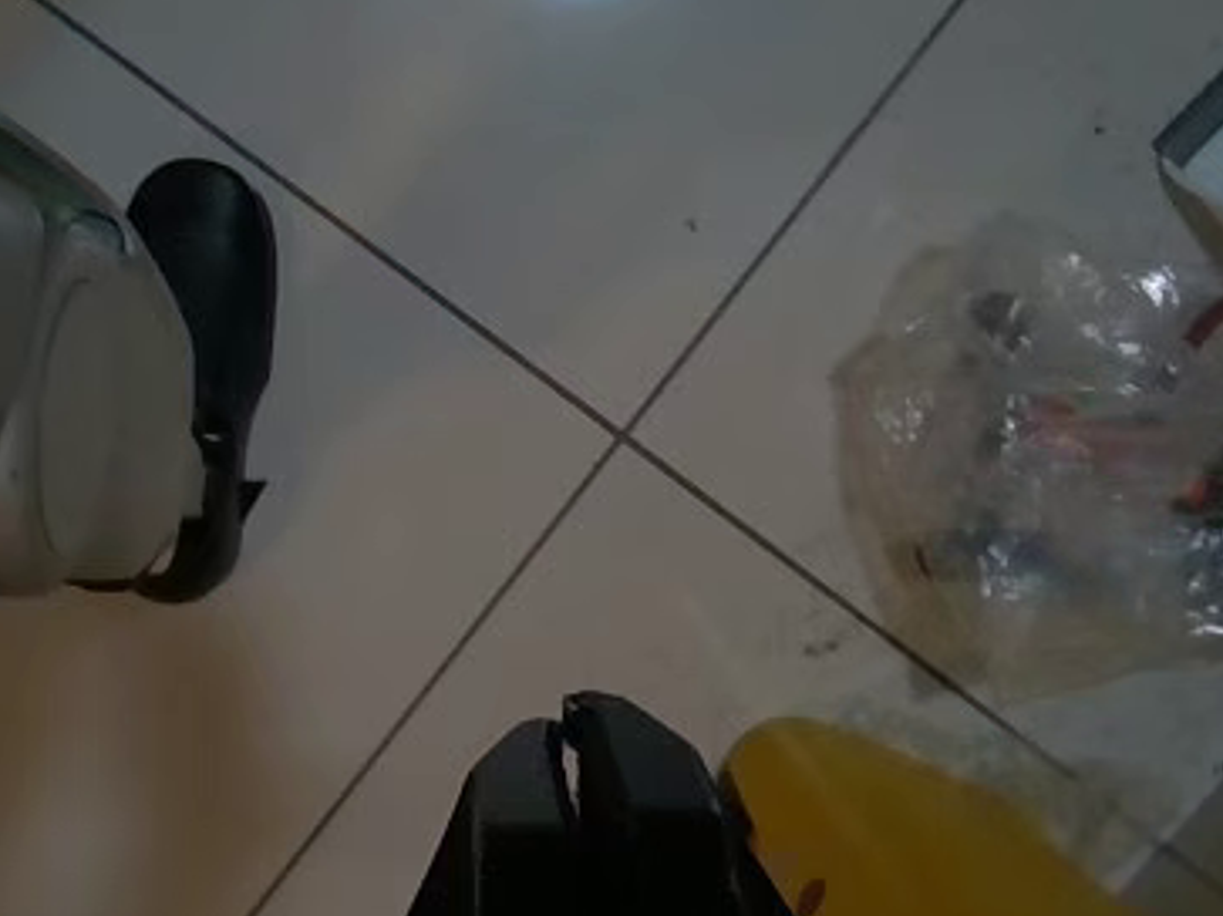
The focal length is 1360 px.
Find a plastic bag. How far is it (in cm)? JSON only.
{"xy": [1116, 469], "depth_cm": 59.2}
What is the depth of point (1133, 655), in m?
0.583
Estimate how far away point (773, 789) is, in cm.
62.3
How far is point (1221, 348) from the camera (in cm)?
59.1
